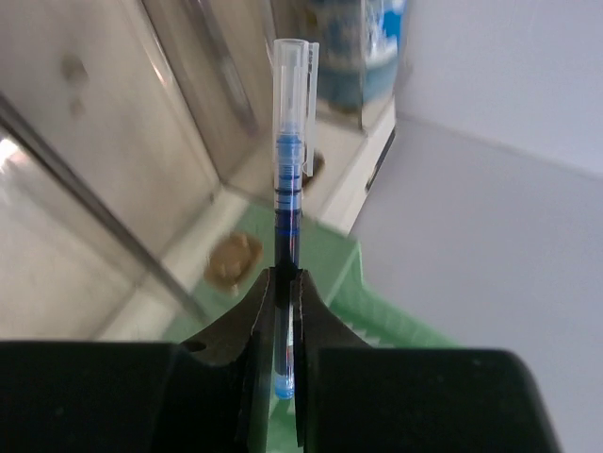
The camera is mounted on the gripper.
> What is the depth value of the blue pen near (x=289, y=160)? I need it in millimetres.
131 millimetres
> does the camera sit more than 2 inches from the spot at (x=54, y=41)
yes
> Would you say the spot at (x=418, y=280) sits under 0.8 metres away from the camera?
yes
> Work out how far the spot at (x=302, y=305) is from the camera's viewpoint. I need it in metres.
0.099 metres
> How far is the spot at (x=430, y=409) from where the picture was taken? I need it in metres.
0.030 metres
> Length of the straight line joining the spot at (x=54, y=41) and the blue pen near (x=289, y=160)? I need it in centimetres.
8.5 centimetres
